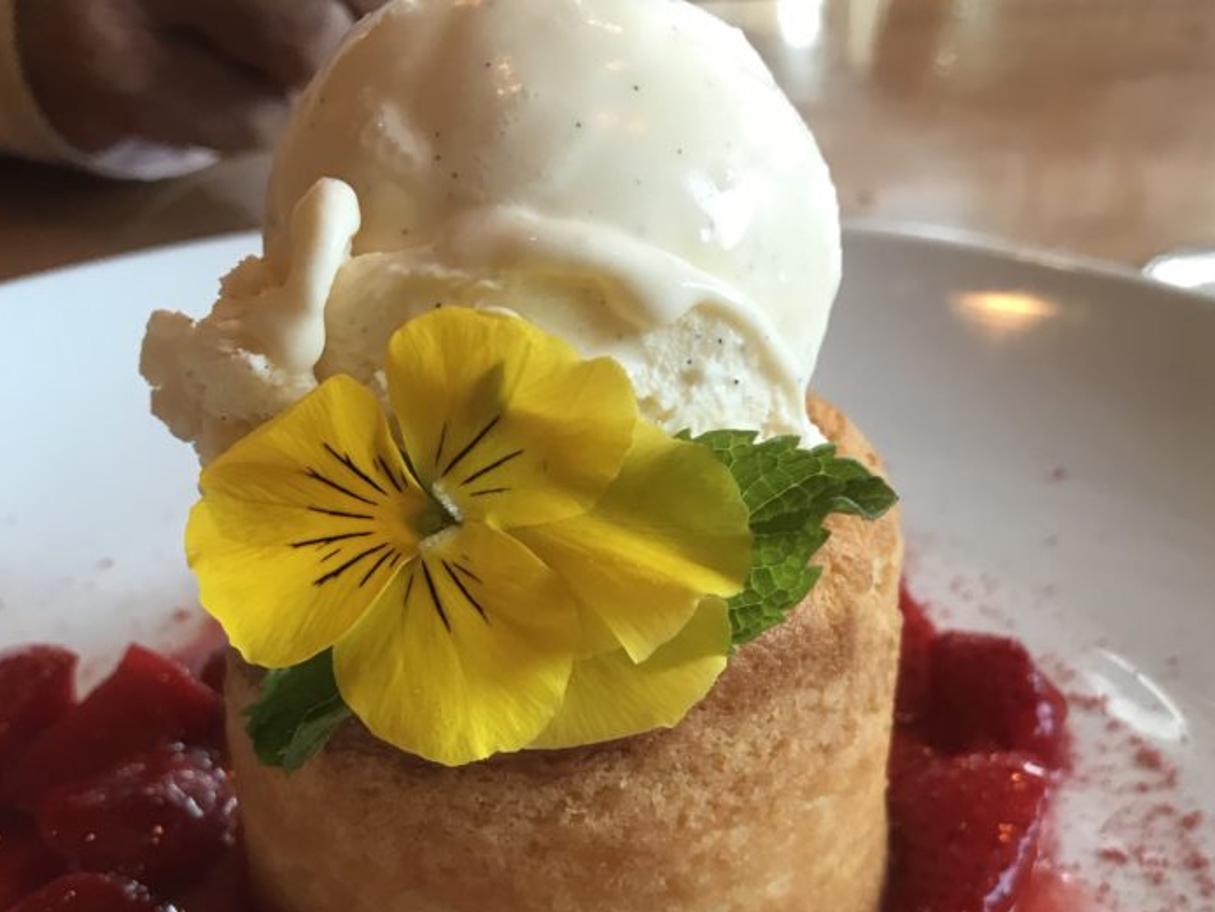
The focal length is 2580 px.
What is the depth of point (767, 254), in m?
0.256
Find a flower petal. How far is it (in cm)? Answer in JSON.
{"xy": [305, 526], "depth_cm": 23.1}
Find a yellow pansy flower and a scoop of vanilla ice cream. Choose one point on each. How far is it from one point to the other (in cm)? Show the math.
Yellow pansy flower: pixel (478, 543), depth ≈ 22.9 cm
Scoop of vanilla ice cream: pixel (531, 205), depth ≈ 24.6 cm
Difference across the image ≈ 3.4 cm
Depth difference = 24.6 − 22.9 = 1.7 cm
Total distance = √(difference across the image² + depth difference²) = √(3.4² + 1.7²) = 3.8 cm
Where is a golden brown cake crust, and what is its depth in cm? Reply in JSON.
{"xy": [610, 846], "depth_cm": 26.0}
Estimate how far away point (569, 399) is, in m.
0.227
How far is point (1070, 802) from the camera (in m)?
0.310
